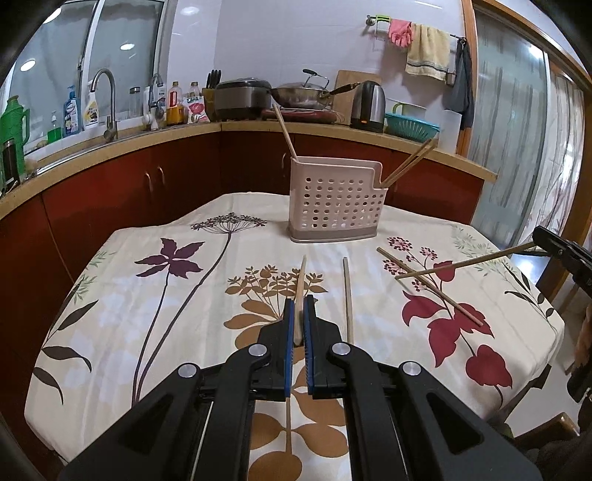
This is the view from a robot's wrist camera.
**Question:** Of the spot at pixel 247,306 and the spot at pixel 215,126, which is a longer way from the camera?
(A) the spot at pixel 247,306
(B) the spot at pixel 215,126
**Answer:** (B)

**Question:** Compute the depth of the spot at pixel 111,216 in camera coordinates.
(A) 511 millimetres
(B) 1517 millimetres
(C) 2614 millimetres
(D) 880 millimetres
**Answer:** (A)

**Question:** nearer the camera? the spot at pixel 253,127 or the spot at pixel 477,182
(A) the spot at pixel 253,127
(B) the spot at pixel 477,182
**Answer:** (B)

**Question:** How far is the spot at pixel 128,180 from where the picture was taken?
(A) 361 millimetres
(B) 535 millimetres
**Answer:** (B)

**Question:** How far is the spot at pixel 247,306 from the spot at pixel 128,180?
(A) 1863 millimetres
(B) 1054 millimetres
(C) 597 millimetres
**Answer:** (C)

